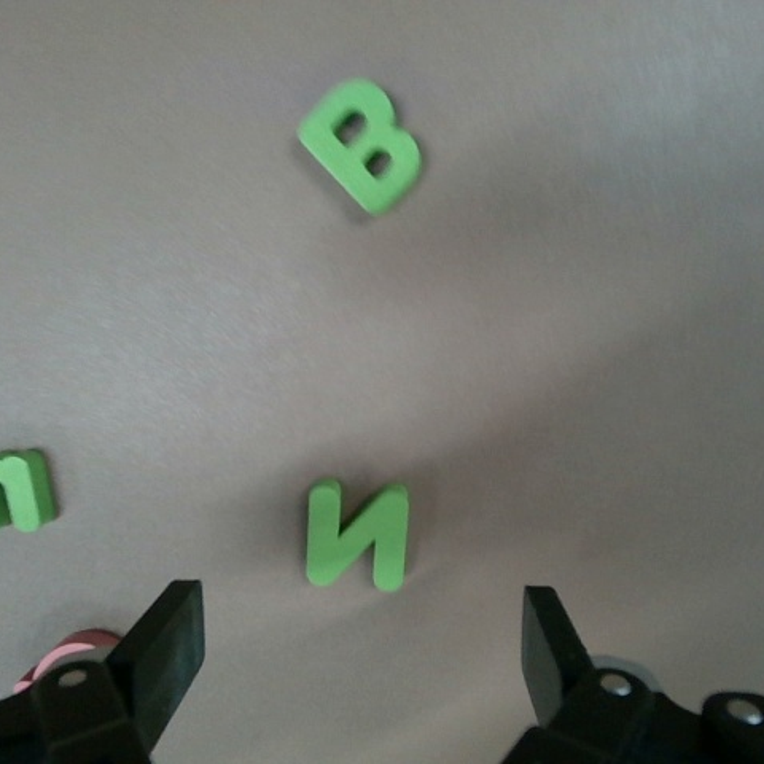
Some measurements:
1. camera view, up or down, to get the fingers pointed at the green letter seen at (x=381, y=526)
Reply in plain English.
Up, in the image.
2. depth of the green letter seen at (x=381, y=526)
Use mm. No need to be exact. Reply in plain English.
Roughly 184 mm.
